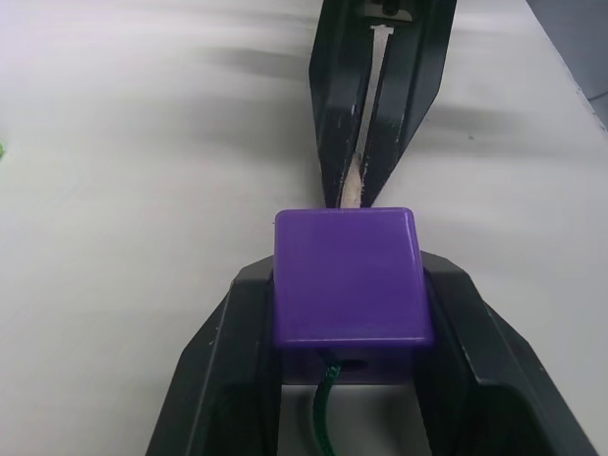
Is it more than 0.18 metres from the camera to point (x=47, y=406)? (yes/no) No.
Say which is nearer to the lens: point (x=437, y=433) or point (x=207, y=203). Point (x=437, y=433).
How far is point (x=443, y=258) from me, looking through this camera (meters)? 0.084 metres.
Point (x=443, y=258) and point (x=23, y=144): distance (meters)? 0.138 metres.
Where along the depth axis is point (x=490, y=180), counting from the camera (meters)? 0.118 metres.
